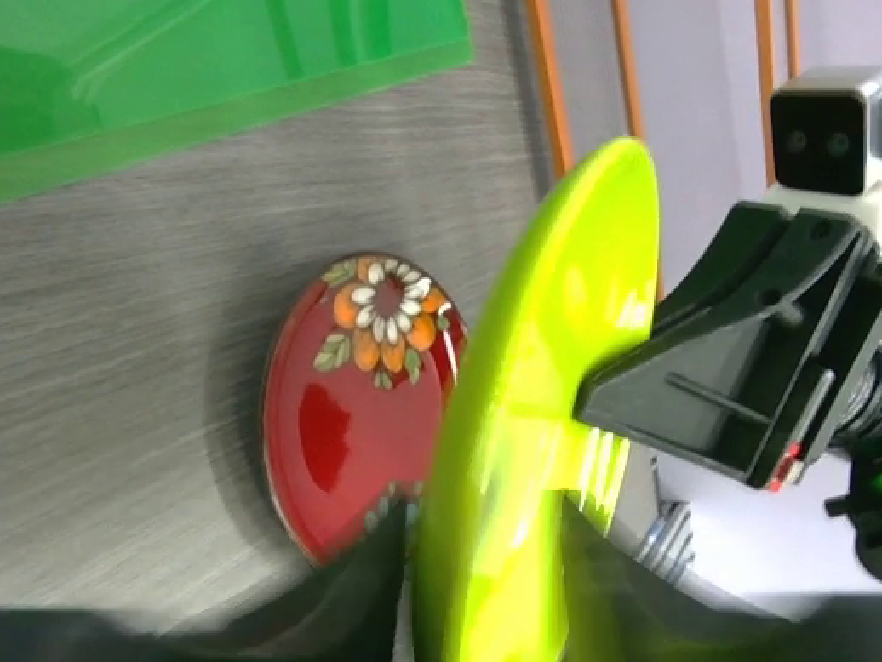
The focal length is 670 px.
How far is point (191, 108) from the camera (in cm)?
24.7
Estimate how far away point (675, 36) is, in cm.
60.7
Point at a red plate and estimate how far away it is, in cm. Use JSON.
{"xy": [370, 344], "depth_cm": 32.2}
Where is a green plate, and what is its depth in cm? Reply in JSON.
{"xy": [525, 332], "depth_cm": 9.5}
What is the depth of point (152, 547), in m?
0.236
